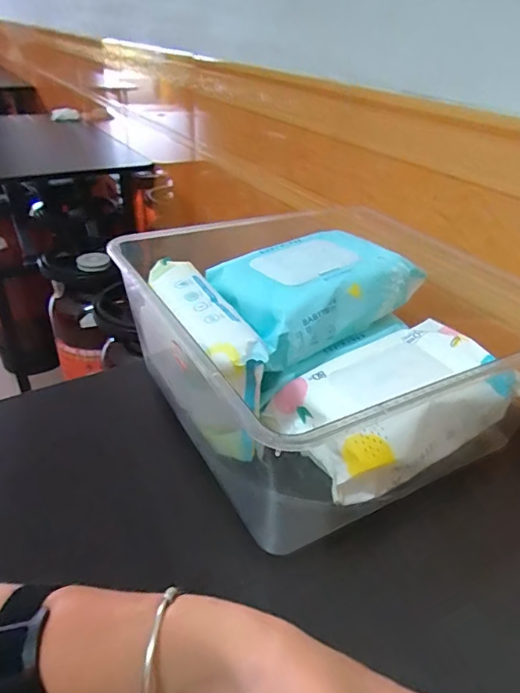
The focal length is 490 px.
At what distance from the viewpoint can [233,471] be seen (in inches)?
15.84

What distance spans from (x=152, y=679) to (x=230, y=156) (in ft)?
3.32

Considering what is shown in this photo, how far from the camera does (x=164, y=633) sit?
0.23 metres

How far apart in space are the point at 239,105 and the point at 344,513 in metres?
0.77

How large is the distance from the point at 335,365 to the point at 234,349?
0.12m

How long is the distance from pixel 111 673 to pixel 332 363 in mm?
283

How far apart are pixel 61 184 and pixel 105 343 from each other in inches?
25.55

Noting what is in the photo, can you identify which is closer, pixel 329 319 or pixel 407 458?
pixel 407 458

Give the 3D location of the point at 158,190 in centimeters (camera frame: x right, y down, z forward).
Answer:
(-31.1, -47.6, 149.8)

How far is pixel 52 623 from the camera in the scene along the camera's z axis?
238mm

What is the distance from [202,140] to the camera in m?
1.07

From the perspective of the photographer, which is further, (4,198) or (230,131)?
(4,198)

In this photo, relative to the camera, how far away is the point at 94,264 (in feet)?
3.73

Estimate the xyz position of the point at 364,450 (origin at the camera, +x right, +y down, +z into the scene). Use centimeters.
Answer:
(7.6, 7.5, 36.1)

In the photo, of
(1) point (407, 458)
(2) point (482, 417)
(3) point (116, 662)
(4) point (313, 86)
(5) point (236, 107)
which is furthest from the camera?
(5) point (236, 107)

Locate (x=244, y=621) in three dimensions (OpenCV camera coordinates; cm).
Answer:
(-0.7, 12.4, 22.4)

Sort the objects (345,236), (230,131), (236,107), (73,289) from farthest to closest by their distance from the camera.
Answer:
(73,289)
(230,131)
(236,107)
(345,236)

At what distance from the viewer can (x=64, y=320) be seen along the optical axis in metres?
1.14

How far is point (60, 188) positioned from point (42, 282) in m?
0.28

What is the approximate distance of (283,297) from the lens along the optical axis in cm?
42.8

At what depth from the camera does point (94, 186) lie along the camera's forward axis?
1.42 m

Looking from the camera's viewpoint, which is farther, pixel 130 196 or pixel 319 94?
pixel 130 196

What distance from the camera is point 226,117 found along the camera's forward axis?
96.3 centimetres
